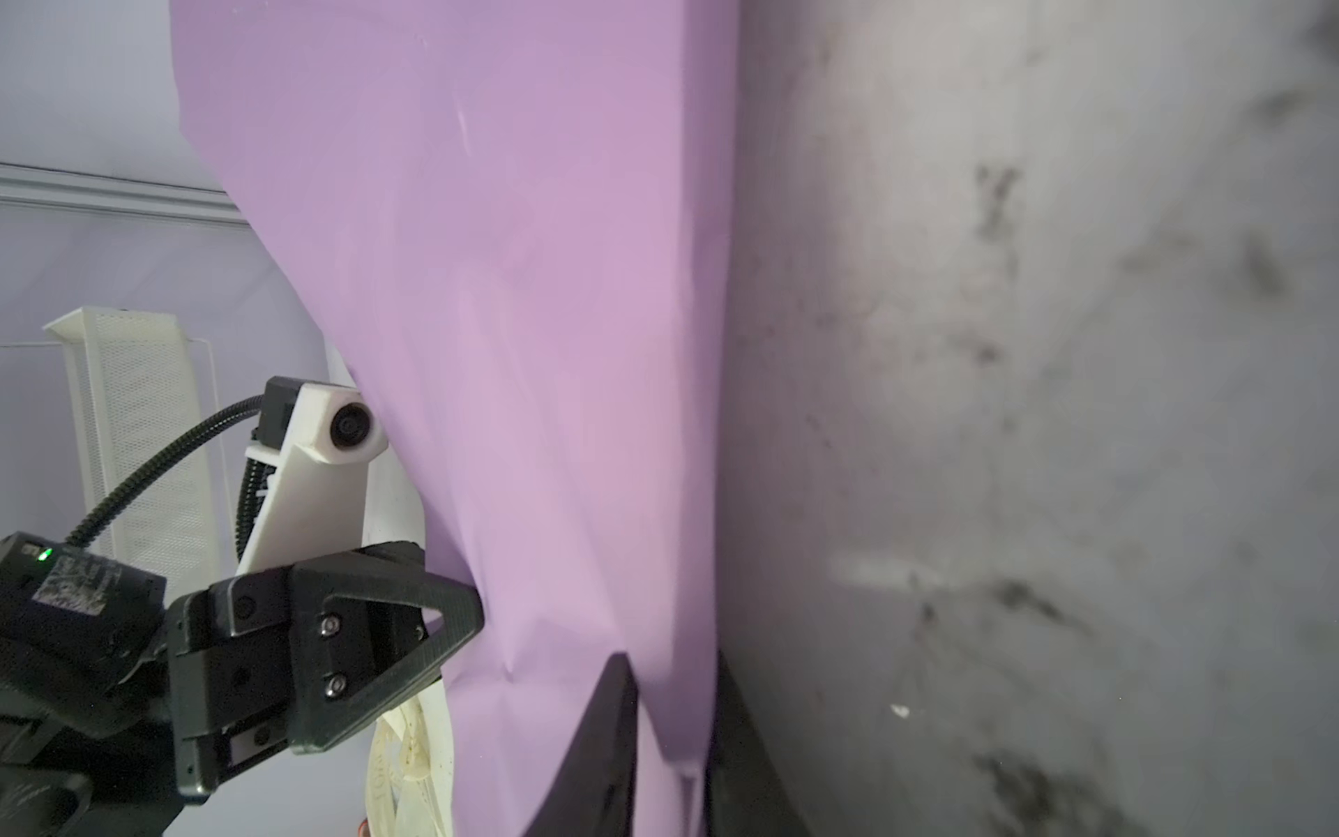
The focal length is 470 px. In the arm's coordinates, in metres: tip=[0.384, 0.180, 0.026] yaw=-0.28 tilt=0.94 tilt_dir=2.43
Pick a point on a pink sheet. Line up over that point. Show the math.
Pink sheet: pixel (471, 164)
Where the gripper would land: (690, 654)
Error right in the image ≈ -0.039 m
Error up in the image ≈ 0.098 m
Image right, in the arm's axes = (cos(yaw), sin(yaw)) = (cos(-0.28), sin(-0.28)) = (0.961, -0.276)
Image up, in the arm's axes = (-sin(yaw), cos(yaw)) = (0.276, 0.961)
Move = error right × image right + error up × image up = -0.039 × (0.961, -0.276) + 0.098 × (0.276, 0.961) = (-0.010, 0.105) m
Goal = tip + move = (0.384, 0.180) + (-0.010, 0.105) = (0.374, 0.285) m
Distance to move = √((-0.010)² + 0.105²) = 0.105 m
Lined up before moving (within 0.02 m)? 0.105 ≥ 0.02, so no
